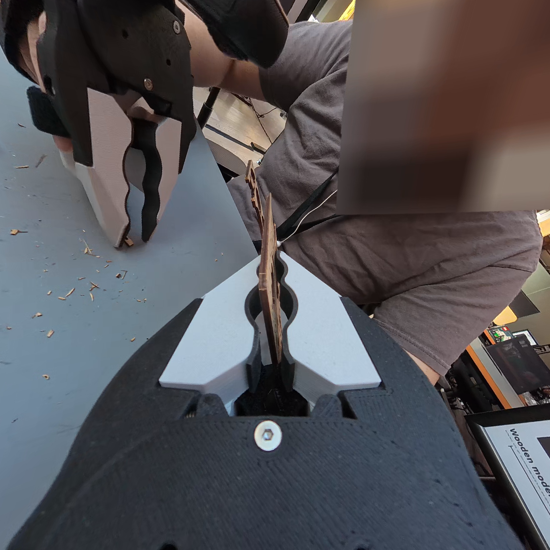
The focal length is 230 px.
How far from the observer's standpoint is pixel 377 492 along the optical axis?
0.042 m

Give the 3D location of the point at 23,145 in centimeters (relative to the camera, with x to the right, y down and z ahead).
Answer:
(-19.4, -10.0, 17.8)

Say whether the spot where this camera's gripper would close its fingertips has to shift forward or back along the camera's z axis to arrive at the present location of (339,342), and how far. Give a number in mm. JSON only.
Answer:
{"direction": "back", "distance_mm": 77}

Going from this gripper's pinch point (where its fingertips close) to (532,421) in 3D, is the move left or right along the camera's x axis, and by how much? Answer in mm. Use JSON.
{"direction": "right", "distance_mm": 486}

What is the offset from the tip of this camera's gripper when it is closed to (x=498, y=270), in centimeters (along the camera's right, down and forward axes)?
(26.2, 0.9, 11.8)

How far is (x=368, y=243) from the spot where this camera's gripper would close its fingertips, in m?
0.222

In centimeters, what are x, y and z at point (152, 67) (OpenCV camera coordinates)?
(-7.8, -13.2, 14.7)

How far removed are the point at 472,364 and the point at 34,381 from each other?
267.6 cm

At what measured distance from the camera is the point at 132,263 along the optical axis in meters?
0.193

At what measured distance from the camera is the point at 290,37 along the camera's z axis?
1.162 ft

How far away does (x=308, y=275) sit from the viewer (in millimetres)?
109

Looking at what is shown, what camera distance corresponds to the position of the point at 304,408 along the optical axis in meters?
0.215

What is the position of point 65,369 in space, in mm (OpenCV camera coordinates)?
(-122, 55, 134)

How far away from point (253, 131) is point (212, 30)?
122.87 inches

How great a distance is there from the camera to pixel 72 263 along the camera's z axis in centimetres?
16.3

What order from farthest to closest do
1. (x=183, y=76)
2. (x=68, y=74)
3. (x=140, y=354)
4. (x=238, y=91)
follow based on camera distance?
(x=238, y=91) → (x=183, y=76) → (x=68, y=74) → (x=140, y=354)

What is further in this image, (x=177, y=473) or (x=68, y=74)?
(x=68, y=74)

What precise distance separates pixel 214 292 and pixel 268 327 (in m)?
0.031

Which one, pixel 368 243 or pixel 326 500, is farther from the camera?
pixel 368 243

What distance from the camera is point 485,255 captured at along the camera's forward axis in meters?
0.271

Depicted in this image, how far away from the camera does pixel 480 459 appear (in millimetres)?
2346

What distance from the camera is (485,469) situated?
2.202 meters

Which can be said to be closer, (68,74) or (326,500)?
(326,500)

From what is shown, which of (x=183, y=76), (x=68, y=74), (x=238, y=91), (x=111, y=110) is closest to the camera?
(x=68, y=74)

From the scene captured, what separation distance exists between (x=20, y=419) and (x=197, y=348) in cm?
11.9

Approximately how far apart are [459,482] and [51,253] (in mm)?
226

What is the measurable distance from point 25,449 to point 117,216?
0.455ft
